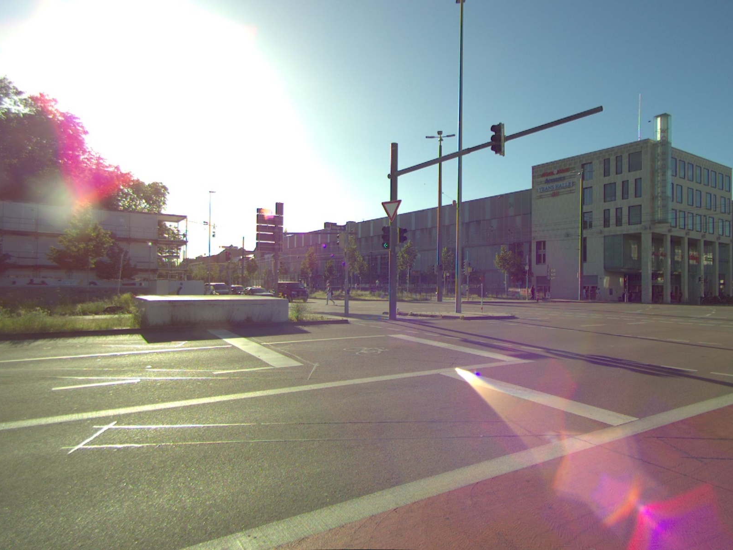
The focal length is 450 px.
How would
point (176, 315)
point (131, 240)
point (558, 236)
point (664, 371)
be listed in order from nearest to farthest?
point (664, 371), point (176, 315), point (131, 240), point (558, 236)

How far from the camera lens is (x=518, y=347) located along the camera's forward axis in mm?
9683

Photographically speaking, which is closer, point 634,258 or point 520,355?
point 520,355

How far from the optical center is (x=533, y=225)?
73.9 metres

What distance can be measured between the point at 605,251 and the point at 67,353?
69158 millimetres

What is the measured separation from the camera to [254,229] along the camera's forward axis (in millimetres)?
32491

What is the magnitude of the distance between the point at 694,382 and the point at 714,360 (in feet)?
8.44

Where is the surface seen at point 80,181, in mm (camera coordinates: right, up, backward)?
(-31272, 9813, -49274)

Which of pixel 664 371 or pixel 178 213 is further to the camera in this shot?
pixel 178 213

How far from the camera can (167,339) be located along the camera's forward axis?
32.9ft

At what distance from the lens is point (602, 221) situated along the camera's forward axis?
64.9 m

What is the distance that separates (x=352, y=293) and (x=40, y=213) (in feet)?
99.6

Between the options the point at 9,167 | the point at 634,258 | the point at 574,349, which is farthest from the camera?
the point at 634,258

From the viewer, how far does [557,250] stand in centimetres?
7027

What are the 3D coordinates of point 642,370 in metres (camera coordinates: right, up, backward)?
(4.55, -1.51, -7.45)

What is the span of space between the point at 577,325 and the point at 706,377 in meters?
7.76

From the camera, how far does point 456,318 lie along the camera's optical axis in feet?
52.5

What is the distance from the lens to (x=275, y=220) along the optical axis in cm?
3303

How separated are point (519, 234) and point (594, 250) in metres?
13.2

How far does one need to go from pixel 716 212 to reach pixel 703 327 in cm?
7358

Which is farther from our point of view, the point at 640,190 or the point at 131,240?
the point at 640,190

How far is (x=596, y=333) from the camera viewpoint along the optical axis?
40.7 feet

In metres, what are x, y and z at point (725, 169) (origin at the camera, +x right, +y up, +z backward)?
(58.90, 16.64, -74.43)
